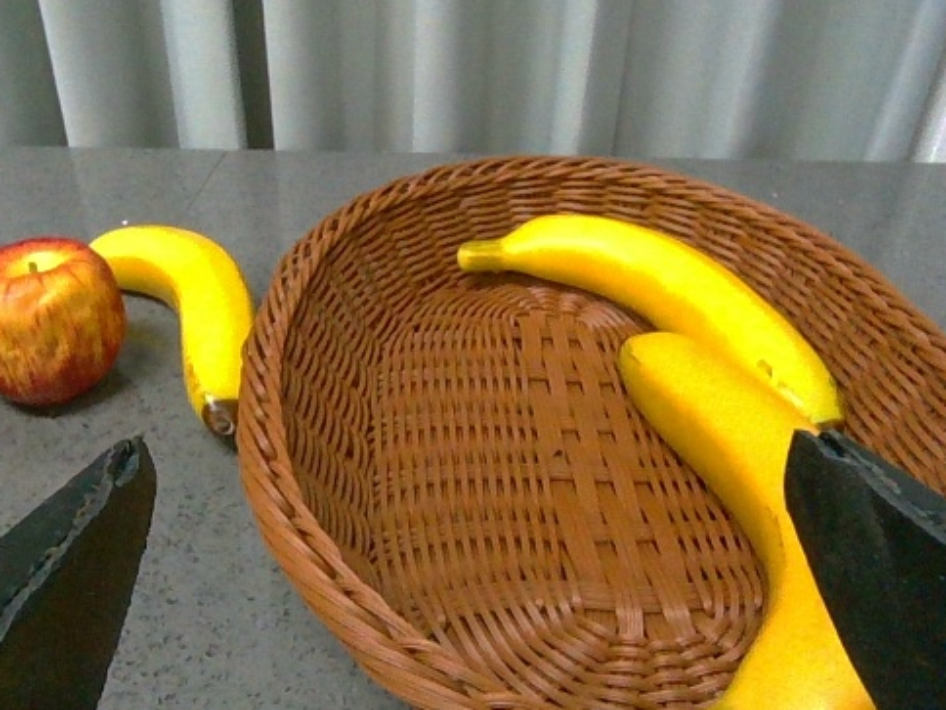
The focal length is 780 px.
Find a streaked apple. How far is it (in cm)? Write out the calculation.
Pixel: (36, 304)
Edges: (21, 240), (61, 402)
Span in pixels = √((61 − 21)² + (402 − 240)²) = 167 px
Physical span ≈ 7.6 cm
Distance = focal length × physical span / span in pixels = 780 × 7.6 / 167 = 35.5 cm
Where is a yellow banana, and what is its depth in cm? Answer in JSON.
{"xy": [174, 265], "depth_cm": 39.5}
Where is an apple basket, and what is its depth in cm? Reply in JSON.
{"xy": [466, 495], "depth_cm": 29.0}
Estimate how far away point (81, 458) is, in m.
0.324
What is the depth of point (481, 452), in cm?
31.0
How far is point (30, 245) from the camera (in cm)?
35.8
